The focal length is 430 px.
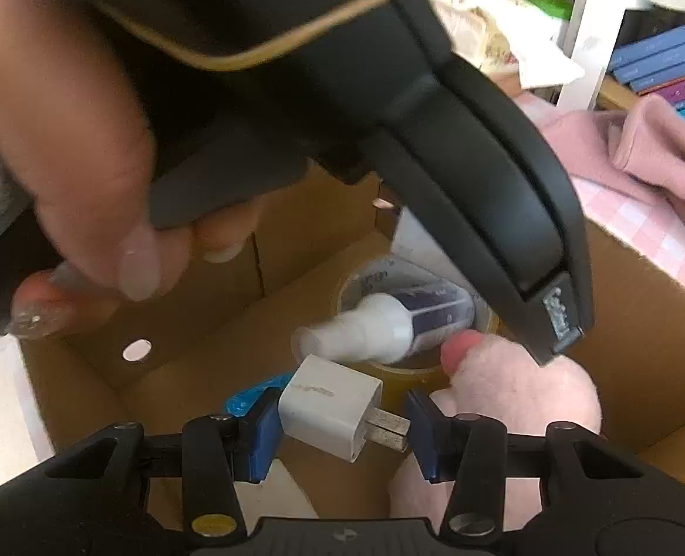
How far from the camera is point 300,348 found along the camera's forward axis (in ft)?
0.574

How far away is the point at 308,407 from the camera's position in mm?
125

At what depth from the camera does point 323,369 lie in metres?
0.135

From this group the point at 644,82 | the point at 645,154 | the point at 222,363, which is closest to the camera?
the point at 222,363

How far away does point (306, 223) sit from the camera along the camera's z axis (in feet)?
0.833

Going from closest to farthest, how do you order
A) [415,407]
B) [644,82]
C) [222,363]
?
1. [415,407]
2. [222,363]
3. [644,82]

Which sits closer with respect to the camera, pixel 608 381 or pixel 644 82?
pixel 608 381

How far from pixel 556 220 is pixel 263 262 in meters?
0.204

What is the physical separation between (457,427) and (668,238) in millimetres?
368

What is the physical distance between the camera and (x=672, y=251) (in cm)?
31.7

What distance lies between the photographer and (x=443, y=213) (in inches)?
2.43

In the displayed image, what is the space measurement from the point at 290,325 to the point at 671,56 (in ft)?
1.708

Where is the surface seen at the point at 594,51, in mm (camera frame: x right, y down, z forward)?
(275, -251, 376)

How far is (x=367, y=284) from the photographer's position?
0.231 metres

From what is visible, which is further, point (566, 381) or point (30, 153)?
point (566, 381)

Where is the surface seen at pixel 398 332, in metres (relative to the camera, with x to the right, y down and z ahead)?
(0.025, 0.024, 0.190)

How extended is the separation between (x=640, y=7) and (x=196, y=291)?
545 mm

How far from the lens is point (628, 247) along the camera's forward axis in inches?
6.21

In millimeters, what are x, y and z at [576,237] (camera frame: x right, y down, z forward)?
(38, -7, 64)

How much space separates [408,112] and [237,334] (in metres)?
0.224

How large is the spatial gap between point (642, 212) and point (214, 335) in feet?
1.273

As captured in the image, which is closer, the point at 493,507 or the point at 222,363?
the point at 493,507

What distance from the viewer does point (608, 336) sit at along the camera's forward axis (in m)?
0.183
